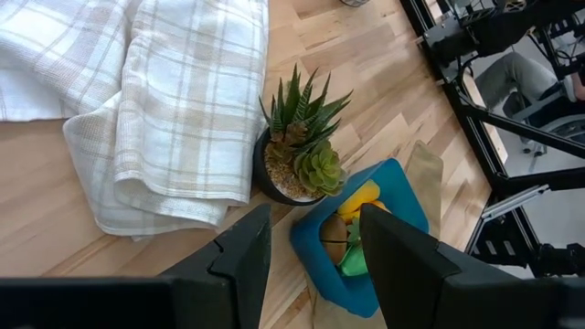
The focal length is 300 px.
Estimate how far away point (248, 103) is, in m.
0.334
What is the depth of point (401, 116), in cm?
57.2
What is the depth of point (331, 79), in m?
0.474
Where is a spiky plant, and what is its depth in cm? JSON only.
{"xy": [299, 118], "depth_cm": 30.1}
